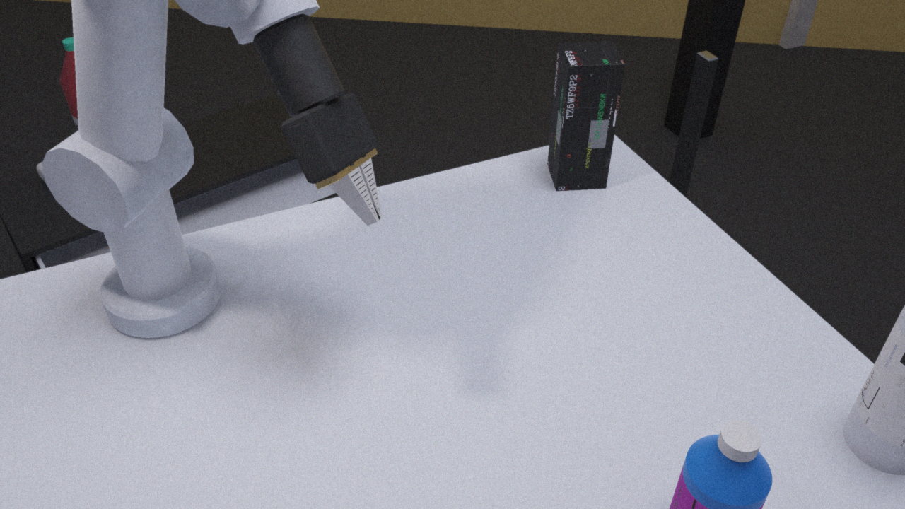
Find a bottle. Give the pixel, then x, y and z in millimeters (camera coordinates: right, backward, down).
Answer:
[725, 471], at (209, -602, 166)

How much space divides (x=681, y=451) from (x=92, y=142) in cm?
63.1

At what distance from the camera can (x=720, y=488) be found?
1.980 ft

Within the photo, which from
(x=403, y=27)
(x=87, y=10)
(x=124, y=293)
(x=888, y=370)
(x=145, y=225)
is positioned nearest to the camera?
(x=87, y=10)

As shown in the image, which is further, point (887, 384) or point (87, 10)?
point (887, 384)

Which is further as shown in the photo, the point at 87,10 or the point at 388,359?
the point at 388,359

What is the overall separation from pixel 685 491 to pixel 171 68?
9.947 feet

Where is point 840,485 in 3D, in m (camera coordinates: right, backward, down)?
(0.360, -0.728, 0.214)

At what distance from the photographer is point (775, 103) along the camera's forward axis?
296.5 cm

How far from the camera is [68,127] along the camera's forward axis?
111.46 inches

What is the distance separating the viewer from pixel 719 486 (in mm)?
604

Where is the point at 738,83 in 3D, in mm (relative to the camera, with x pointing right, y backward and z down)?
(1127, -3090, -675)

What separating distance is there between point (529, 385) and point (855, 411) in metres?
0.313

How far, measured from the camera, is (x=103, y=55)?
2.171 feet

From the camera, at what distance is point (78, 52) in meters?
0.674

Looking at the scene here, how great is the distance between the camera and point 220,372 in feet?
2.739

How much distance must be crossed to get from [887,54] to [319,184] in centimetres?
335.9

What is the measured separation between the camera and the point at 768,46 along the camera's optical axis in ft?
10.965
